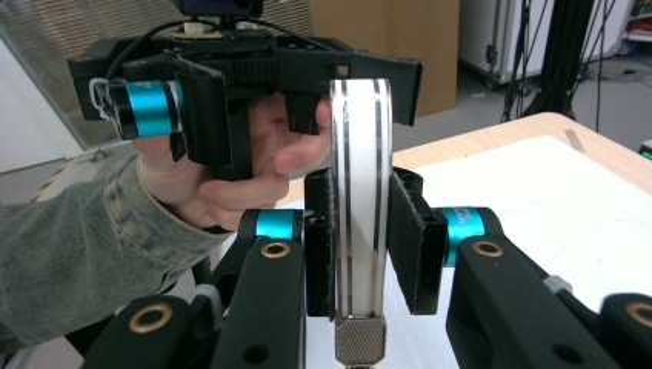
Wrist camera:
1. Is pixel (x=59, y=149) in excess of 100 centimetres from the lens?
Yes.
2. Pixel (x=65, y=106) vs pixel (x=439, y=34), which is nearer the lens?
Pixel (x=439, y=34).
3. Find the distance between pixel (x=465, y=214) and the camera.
Approximately 8 centimetres.
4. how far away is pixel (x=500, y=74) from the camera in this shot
Approximately 188 centimetres.
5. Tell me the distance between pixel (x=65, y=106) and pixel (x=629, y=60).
Approximately 363 centimetres.
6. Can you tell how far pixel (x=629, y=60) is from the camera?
Approximately 203 centimetres.
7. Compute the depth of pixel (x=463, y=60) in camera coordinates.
Approximately 215 centimetres.
